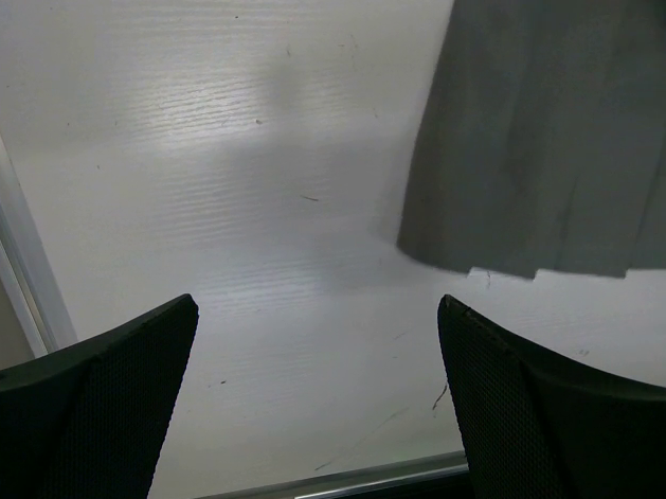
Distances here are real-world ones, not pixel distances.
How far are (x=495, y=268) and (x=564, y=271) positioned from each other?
5.8cm

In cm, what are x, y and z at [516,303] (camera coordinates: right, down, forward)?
(14.2, 4.2, 32.1)

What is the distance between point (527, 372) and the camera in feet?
0.262

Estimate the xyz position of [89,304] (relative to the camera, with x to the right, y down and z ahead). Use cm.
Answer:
(-16.6, 3.8, 28.1)

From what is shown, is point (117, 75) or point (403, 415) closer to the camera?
point (117, 75)

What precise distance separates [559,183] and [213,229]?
23.9 cm

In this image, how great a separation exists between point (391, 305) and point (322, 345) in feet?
0.197

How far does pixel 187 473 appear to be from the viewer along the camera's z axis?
1.112 ft

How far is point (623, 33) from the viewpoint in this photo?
0.850 feet

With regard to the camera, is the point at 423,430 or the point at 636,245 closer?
the point at 636,245

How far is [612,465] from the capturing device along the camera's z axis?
0.058 meters

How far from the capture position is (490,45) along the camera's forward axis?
25.6 centimetres

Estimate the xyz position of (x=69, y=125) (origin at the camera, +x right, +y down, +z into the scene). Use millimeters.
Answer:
(-156, -73, 243)

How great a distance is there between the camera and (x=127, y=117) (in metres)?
0.245

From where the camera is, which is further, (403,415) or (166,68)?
(403,415)

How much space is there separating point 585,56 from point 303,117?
182mm

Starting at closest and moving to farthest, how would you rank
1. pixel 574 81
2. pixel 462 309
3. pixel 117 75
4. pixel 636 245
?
pixel 462 309, pixel 117 75, pixel 574 81, pixel 636 245

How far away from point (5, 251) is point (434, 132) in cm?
29.2

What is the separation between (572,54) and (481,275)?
0.156 meters

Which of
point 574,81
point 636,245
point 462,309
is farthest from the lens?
point 636,245

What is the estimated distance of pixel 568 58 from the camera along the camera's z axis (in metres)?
0.261

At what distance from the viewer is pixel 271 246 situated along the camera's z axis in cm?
28.3

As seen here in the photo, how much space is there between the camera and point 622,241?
12.04 inches
